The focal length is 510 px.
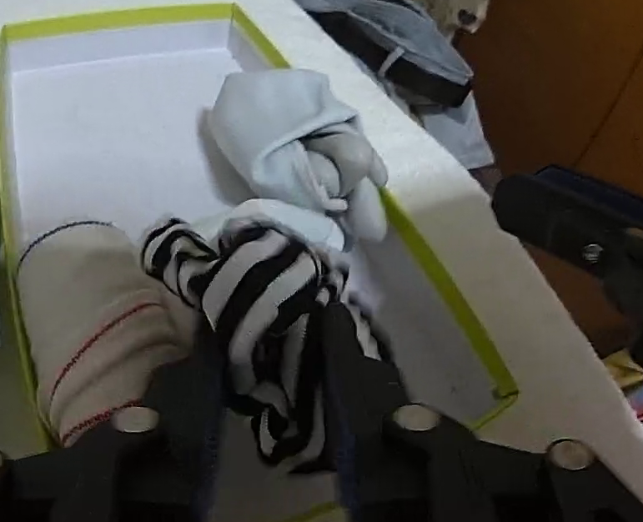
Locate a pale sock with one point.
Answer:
[288, 218]

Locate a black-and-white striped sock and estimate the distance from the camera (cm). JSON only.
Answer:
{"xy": [263, 280], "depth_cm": 11.0}

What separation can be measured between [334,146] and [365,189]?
2.2 centimetres

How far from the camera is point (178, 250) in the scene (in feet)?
0.42

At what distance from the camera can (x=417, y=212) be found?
268mm

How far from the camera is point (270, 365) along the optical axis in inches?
4.38

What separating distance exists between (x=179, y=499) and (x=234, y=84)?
0.19 m

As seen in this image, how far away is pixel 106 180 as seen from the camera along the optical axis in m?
0.23

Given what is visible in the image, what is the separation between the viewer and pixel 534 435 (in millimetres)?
204

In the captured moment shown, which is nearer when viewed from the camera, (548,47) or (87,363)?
(87,363)

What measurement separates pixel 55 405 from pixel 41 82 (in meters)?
0.21

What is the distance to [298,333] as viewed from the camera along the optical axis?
0.11m

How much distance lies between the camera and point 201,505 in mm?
70

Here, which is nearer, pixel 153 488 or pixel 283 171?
pixel 153 488

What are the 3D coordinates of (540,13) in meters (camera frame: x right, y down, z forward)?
(0.430, -0.448, 0.830)

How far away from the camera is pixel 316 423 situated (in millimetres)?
114

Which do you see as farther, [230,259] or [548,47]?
[548,47]

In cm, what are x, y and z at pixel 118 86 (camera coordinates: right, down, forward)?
(-11.8, -10.0, 26.9)

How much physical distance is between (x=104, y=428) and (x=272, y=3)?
0.39 m
